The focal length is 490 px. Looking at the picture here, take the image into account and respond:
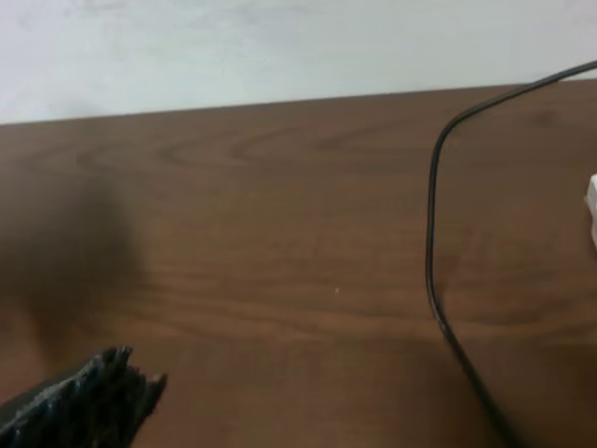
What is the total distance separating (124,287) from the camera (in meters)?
0.433

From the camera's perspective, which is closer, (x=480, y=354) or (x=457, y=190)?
(x=480, y=354)

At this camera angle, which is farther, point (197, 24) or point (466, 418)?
point (197, 24)

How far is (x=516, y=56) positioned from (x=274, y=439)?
1.512 ft

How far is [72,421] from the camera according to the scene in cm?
8.2

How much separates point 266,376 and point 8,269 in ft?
0.982

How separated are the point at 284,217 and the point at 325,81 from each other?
216 mm

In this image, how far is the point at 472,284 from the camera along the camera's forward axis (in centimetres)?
34.1

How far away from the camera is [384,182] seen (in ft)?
1.475

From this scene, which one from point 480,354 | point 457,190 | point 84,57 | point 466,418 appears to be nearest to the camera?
point 466,418

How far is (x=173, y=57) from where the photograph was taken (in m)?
0.608

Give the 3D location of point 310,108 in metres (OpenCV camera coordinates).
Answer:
(0.016, -0.139, 0.586)

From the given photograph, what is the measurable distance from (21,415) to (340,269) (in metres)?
0.320

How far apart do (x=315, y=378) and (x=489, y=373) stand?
11.0 centimetres

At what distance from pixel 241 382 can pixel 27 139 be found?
0.536m

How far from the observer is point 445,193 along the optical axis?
0.418m

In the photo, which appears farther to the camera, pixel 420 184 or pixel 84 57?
pixel 84 57

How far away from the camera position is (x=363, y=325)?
0.342m

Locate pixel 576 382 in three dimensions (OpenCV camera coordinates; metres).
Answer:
(0.163, 0.094, 0.271)

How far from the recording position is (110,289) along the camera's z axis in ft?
1.429

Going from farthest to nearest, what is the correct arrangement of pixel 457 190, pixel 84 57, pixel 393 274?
pixel 84 57 > pixel 457 190 > pixel 393 274

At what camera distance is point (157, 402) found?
0.341 m

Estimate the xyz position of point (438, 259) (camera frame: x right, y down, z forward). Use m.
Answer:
(0.108, 0.027, 0.367)
